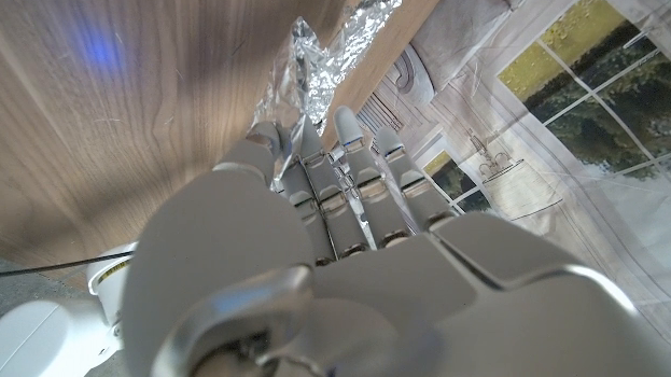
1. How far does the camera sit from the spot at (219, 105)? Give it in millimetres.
about 314 mm
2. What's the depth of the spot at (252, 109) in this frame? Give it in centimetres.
about 37.2 cm
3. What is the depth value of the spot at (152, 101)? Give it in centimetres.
about 24.5 cm
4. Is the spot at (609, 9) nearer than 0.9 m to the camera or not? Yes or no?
yes
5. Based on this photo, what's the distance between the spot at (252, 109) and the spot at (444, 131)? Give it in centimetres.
about 49.1 cm
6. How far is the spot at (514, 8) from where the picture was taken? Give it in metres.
about 0.450 m
